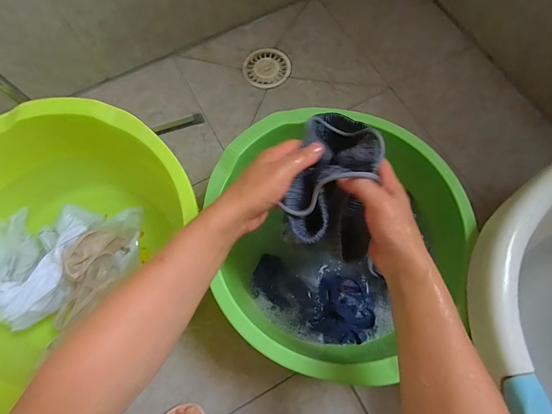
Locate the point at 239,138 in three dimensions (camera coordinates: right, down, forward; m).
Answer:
(-0.055, -0.103, 0.468)

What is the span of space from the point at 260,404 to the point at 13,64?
0.76 metres

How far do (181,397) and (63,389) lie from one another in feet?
1.14

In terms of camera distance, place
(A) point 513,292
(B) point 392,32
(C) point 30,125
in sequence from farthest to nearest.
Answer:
(B) point 392,32 → (C) point 30,125 → (A) point 513,292

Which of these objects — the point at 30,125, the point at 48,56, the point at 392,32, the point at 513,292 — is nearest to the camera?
the point at 513,292

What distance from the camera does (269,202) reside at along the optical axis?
0.30m

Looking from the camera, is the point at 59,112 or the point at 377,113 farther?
the point at 377,113

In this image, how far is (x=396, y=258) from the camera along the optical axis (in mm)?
284

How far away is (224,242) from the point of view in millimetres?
294

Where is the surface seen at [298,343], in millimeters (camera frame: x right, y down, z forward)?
(34, 203, 464)

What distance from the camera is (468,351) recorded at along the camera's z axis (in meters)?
0.25

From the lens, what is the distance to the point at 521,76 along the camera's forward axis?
0.66m

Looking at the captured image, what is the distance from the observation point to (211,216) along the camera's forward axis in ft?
0.93

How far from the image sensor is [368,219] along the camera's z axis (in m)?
0.29

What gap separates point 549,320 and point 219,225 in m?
0.56

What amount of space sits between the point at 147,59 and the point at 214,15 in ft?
0.60

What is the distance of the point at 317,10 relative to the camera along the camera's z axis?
2.523 ft

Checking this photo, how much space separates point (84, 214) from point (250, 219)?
373mm

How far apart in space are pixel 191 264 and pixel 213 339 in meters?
0.33

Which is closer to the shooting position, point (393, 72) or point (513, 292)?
point (513, 292)

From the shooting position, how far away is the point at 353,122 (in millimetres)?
378

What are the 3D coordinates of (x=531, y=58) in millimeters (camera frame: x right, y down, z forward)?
(510, -297, 625)
